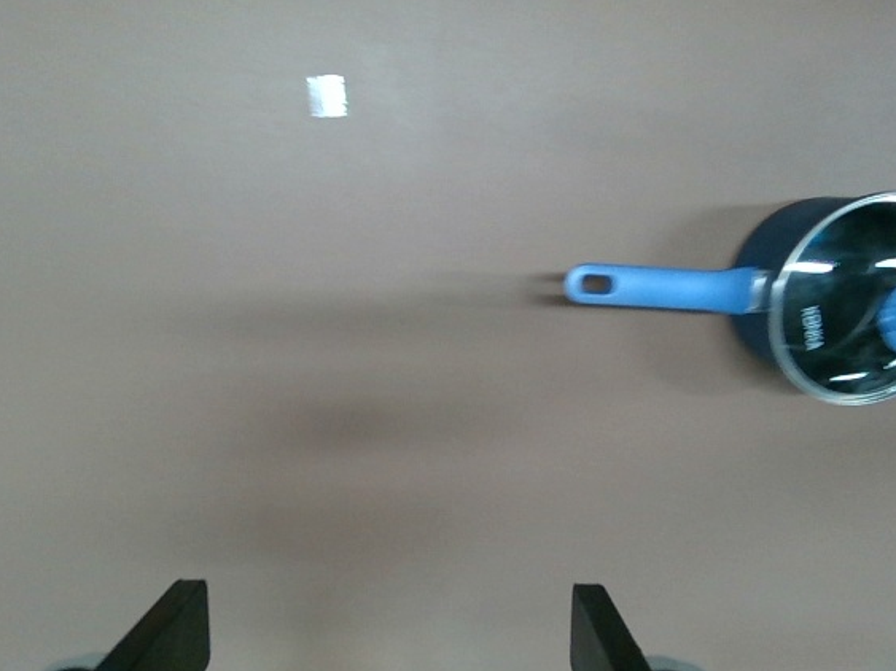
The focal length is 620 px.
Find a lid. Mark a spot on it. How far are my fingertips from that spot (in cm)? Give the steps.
Where the fingertips would meet: at (392, 594), depth ≈ 16.4 cm
Lid: at (852, 294), depth ≈ 48.9 cm
Ahead = object depth - fingertip depth = 48.9 - 16.4 = 32.5 cm
Right of the fingertips ≈ 34.7 cm
Down from the fingertips ≈ -11.6 cm
Distance = sqrt(ahead^2 + right^2 + down^2) = sqrt(32.5^2 + 34.7^2 + (-11.6)^2) = 48.9 cm
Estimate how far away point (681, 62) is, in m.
0.511
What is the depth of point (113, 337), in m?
0.543
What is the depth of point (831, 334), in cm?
50.0
